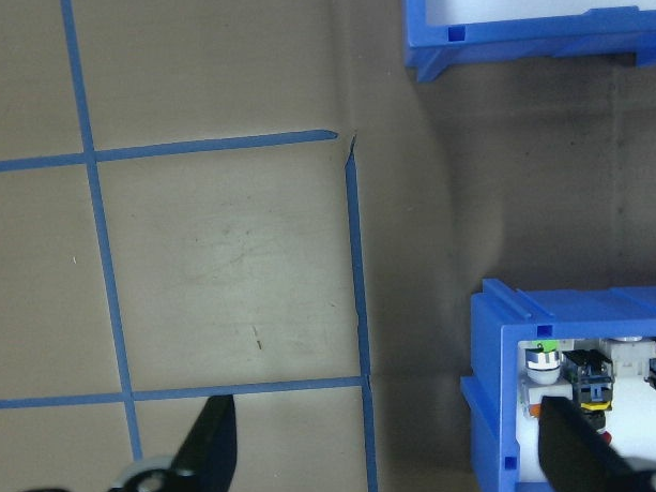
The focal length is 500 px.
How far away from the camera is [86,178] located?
46.7 cm

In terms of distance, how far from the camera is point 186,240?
1.549 ft

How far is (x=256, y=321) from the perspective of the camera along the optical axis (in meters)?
0.482

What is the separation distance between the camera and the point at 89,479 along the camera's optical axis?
0.519 metres

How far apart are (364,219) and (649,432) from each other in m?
0.332

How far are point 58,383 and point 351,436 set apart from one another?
0.300 metres

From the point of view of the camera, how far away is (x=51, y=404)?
0.508 metres

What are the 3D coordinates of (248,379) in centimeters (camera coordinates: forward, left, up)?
(49.2, 7.8, -13.3)

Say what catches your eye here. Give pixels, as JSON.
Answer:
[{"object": "button box", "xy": [493, 419]}]

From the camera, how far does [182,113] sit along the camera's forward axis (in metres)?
0.453

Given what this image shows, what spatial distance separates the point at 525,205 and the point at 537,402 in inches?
6.82

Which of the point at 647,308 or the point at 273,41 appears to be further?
the point at 273,41

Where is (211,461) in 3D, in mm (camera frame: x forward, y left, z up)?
(118, 28, -51)

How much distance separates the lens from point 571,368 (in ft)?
1.367

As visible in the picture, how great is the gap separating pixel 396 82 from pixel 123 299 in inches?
12.96

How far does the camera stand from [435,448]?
49.3 centimetres

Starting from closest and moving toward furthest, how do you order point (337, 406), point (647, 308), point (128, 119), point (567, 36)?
point (567, 36) → point (647, 308) → point (128, 119) → point (337, 406)

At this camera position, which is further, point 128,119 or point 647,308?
point 128,119
